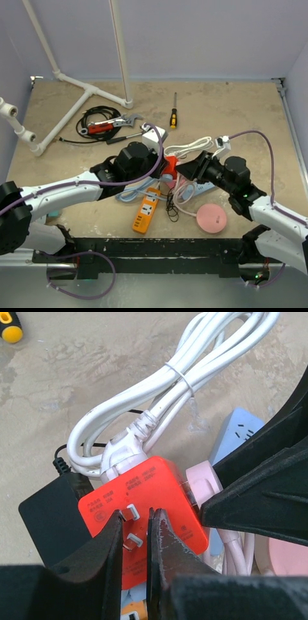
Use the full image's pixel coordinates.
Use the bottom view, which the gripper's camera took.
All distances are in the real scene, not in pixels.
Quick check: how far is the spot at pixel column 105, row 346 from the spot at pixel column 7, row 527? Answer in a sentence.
The distance is about 9.1 inches.
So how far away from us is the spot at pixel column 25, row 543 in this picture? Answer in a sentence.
Its depth is about 10.1 inches.
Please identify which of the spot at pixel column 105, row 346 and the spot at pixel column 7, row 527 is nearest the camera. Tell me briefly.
The spot at pixel column 7, row 527.
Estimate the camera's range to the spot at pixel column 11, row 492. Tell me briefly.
Estimated at 10.5 inches.
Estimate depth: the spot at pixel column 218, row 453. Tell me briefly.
Approximately 12.3 inches.
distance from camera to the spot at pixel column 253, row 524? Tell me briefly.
Close to 5.8 inches.
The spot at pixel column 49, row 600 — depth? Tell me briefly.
Roughly 1.6 inches from the viewpoint.
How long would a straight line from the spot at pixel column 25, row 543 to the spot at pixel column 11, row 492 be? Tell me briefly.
approx 2.0 inches
